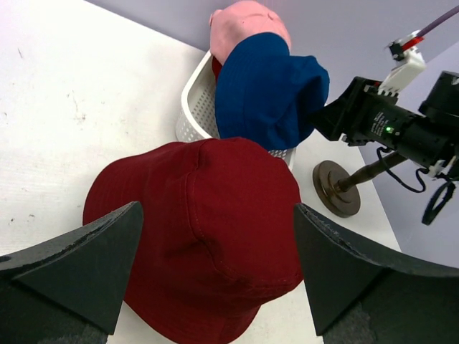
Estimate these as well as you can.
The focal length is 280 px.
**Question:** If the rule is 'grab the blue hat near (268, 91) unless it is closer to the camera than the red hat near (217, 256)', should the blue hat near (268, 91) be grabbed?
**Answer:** yes

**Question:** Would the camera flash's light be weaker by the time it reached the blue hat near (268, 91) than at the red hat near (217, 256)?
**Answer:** yes

